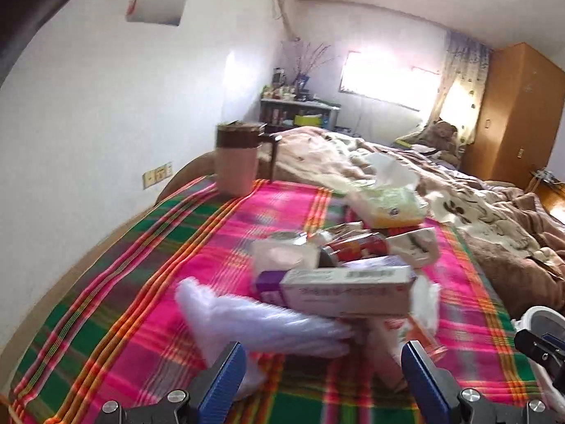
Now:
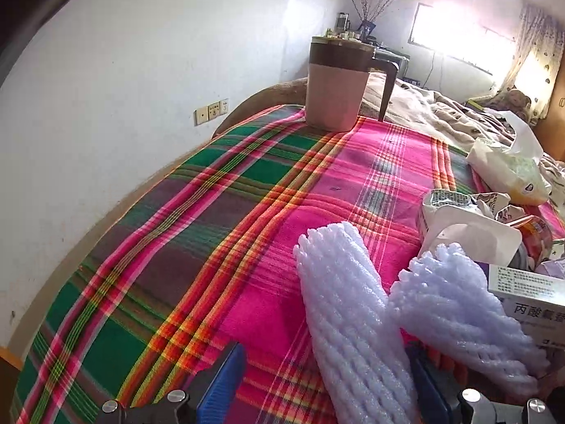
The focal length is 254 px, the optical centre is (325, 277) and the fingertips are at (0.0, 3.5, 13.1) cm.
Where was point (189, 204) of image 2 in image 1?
[133, 257]
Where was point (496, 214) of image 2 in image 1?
[335, 239]
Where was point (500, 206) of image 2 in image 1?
[346, 233]
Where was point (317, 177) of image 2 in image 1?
[211, 234]
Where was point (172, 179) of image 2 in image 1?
[123, 241]
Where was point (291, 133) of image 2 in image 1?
[202, 203]
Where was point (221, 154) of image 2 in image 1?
[154, 222]
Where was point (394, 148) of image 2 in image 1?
[277, 204]
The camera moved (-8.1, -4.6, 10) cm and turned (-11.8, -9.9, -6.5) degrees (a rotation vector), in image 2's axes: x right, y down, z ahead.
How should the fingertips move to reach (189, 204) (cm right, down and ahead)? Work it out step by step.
Same point in image 1: (133, 257)
Lens distortion: too large to triangulate
Estimated depth ≈ 17.5 cm
Right of the camera ≈ -10.9 cm
Down from the camera ≈ -5.8 cm
Offset = (right, down, depth) − fingertips = (-10.9, -5.8, 17.5) − (0.0, 3.5, 13.1) = (-10.9, -9.3, 4.4) cm
Between the fingers? no
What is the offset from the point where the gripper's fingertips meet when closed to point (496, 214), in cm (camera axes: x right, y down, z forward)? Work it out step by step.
Same point in image 1: (335, 239)
Lens distortion: too large to triangulate
Estimated depth ≈ 17.8 cm
Right of the camera ≈ 14.8 cm
Down from the camera ≈ -5.4 cm
Offset = (right, down, depth) − fingertips = (14.8, -5.4, 17.8) − (0.0, 3.5, 13.1) = (14.8, -8.9, 4.7) cm
Between the fingers? no
